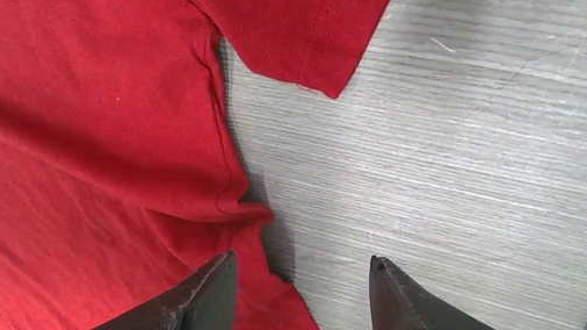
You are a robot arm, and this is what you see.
Along the tool axis, the cloth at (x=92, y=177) sits beyond the tool tip by 132 millimetres.
Compared with the jaws, the cloth is off to the left.
